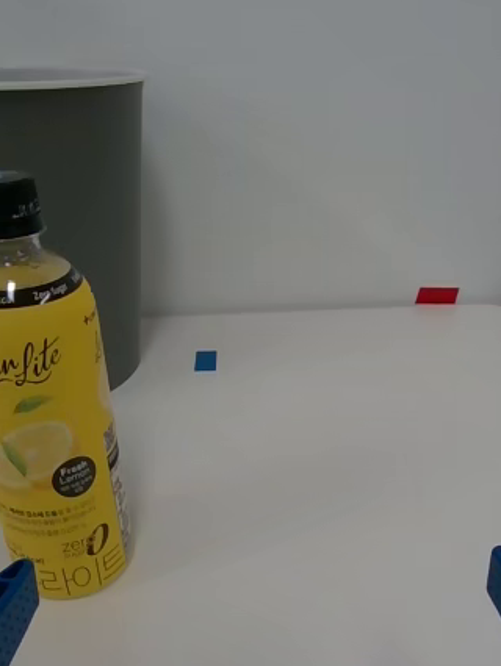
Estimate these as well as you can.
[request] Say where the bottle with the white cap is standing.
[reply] The bottle's cap is black, not white, and it stands on the left side of the white surface.
[request] How distant is the spot at [432, 615] from the spot at [18, 504] (inches)?
[reply] 8.2 in
[request] Distance between the spot at [235, 10] and the bottle at pixel [30, 424] please
[inches]
[reply] 16.1 in
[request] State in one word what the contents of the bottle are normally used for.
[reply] Drinking
[request] Find the distance between the spot at [367, 239] and the camera. [inches]
[reply] 24.4 in
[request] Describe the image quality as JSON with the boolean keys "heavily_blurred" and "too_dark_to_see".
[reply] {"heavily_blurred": false, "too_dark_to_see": false}
[request] Tell me the distance from the camera to the bottle at pixel [30, 424]. [inches]
[reply] 10.1 in
